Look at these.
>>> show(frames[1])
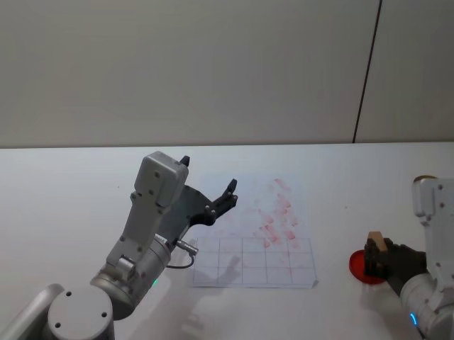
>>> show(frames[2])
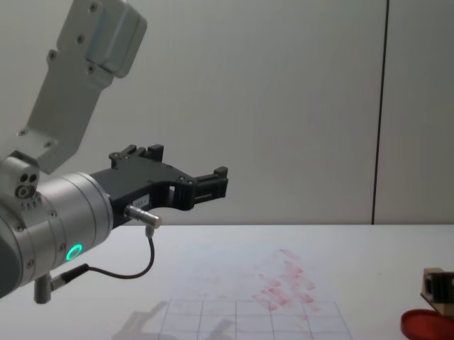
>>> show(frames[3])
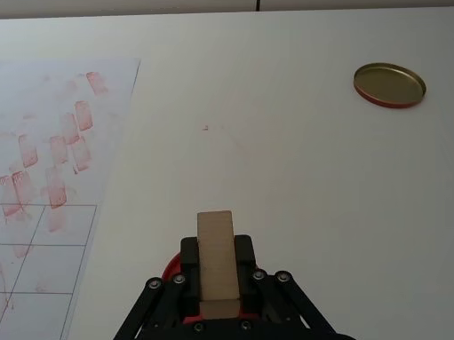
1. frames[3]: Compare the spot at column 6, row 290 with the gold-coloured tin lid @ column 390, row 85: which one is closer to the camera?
The spot at column 6, row 290.
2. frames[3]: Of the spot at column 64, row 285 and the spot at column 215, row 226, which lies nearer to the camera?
The spot at column 215, row 226.
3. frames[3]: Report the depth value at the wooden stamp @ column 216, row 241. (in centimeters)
16.6 cm.
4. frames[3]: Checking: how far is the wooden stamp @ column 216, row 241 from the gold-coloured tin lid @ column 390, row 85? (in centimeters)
26.4 cm.
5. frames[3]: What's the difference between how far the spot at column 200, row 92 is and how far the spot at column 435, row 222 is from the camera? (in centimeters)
7.8 cm.
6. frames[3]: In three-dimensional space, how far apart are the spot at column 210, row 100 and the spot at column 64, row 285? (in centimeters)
19.7 cm.
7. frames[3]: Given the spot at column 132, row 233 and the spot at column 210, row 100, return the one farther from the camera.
The spot at column 210, row 100.
